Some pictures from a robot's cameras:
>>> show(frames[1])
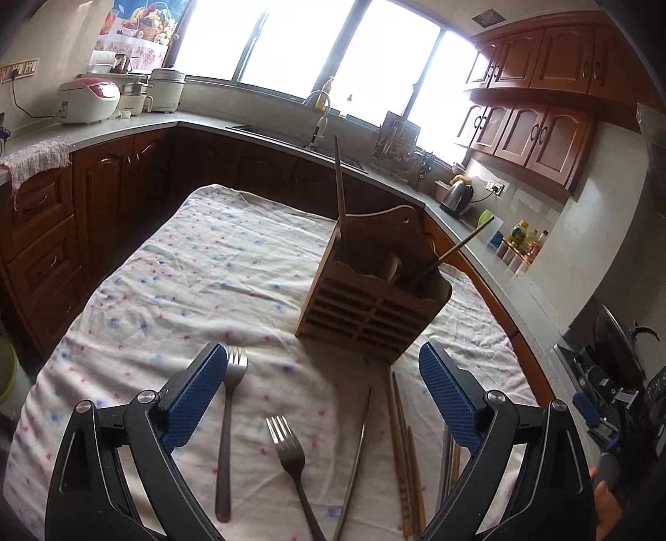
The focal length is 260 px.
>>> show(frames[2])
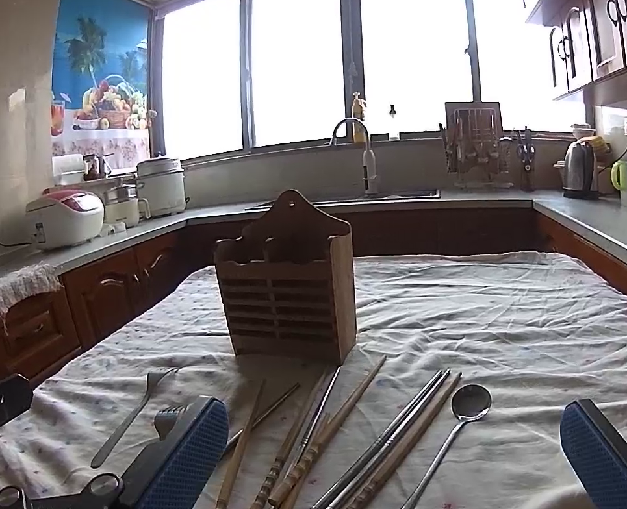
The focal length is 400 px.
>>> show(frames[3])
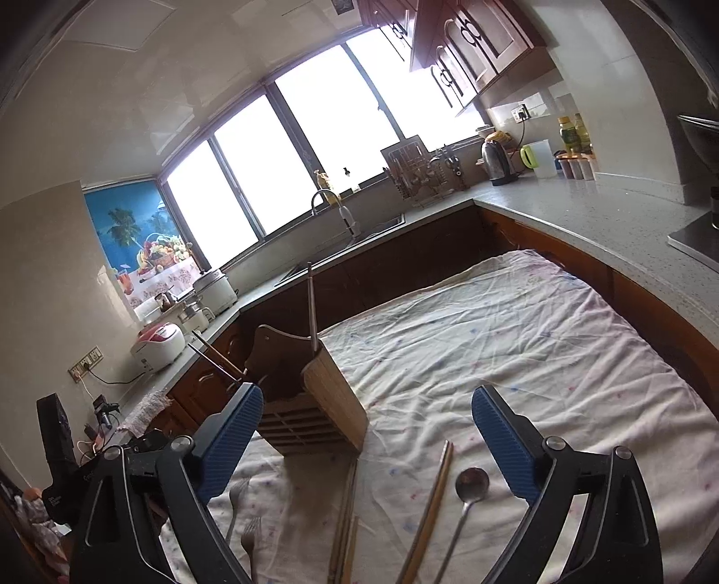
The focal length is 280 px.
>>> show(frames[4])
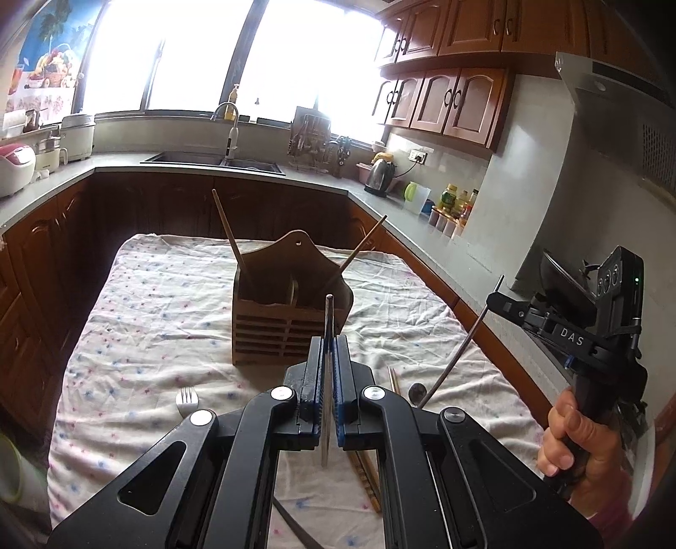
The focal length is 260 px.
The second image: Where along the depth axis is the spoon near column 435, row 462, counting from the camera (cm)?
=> 25.2 centimetres
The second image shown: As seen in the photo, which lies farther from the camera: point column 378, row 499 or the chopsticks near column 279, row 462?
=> The chopsticks near column 279, row 462
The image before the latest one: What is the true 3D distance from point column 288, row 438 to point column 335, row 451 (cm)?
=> 6.8 centimetres
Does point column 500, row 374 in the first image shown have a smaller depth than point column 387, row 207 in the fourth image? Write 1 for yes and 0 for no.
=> 1
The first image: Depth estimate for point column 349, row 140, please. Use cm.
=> 159.2 centimetres
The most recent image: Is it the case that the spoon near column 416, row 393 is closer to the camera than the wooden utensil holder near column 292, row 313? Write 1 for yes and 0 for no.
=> 0
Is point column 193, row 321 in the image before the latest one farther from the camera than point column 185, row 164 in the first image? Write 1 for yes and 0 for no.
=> 1
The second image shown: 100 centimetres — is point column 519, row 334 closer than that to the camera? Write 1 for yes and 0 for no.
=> 1
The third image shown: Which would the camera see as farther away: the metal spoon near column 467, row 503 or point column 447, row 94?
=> Point column 447, row 94
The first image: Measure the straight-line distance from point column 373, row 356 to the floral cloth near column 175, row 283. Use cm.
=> 27.8 centimetres
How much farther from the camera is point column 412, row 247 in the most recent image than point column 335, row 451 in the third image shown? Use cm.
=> 54.9 centimetres
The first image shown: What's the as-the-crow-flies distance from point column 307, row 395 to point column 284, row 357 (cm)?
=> 5.4 centimetres
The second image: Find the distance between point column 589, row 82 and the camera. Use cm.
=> 116.3 centimetres
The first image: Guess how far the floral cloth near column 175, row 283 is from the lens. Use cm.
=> 29.9 centimetres
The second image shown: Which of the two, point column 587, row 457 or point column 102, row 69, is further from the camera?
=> Point column 102, row 69
